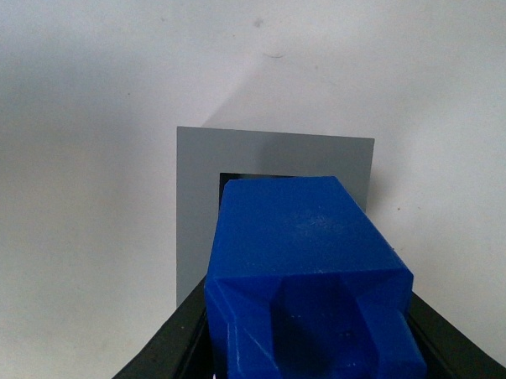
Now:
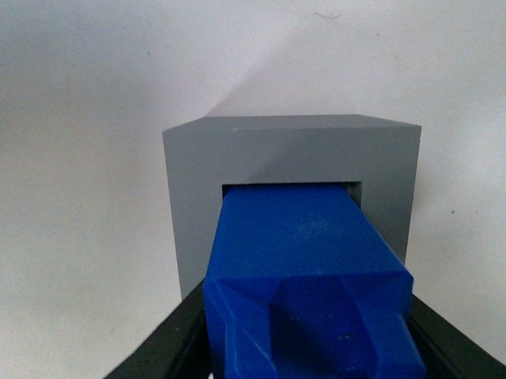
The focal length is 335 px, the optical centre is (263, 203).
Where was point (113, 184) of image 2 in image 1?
[102, 207]
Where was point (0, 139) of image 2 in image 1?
out of view
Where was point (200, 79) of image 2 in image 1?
[173, 112]
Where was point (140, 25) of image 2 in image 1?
[120, 72]
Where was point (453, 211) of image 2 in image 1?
[399, 208]
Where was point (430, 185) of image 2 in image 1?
[376, 188]
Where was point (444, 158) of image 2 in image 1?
[385, 164]
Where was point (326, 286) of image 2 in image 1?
moved
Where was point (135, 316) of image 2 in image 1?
[126, 329]
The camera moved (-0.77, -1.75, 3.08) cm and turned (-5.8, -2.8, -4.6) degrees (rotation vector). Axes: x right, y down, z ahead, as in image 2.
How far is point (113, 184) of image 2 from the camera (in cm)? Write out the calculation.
Match in image 1: (102, 207)
Lens distortion: small
Corrected for the turn = (102, 207) rotated by (5.8, 2.8, 4.6) degrees = (122, 161)
Parallax in y = 161 - 184 = -23 px
Pixels from centre = 161 - 203 = -42 px
Depth = (focal length × move down - pixels from centre × move ahead) / parallax = (335 × (-1.75) - (-42) × 3.08) / (-23) = (-586.25 - (-129.36)) / (-23) = -456.89 / (-23) = 19.9 cm
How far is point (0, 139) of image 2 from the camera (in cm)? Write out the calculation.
Match in image 1: out of view, so can't triangulate
Estimated depth ≈ 19.2 cm
